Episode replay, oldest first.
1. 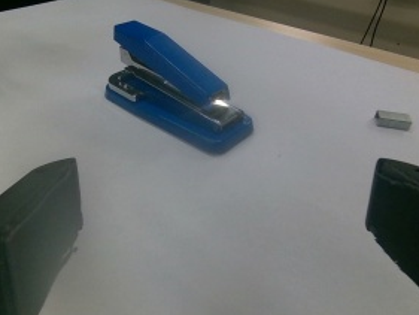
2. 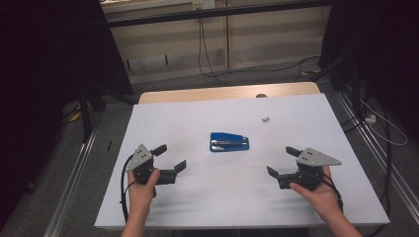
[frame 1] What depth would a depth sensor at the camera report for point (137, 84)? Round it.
Approximately 27 cm.
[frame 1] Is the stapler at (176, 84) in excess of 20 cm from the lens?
Yes.
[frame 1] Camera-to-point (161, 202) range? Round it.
Approximately 19 cm.
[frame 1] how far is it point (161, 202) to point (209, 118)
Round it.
Approximately 7 cm.
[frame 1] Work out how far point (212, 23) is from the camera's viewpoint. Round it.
Approximately 46 cm.
